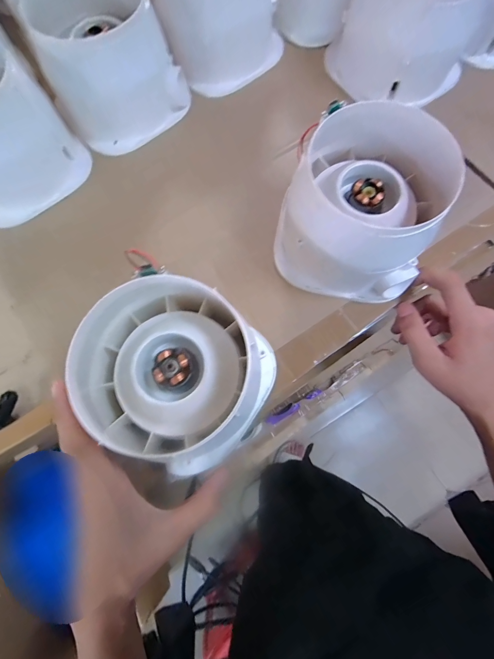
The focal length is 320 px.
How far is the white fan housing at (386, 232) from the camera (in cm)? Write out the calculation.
Edge pixels: (413, 106), (319, 294)
Real size ≈ 18.3 cm
Apparent size = √((413 - 319)² + (294 - 106)²) = 210 px
Depth = focal length × real size / apparent size = 320 × 18.3 / 210 = 27.9 cm
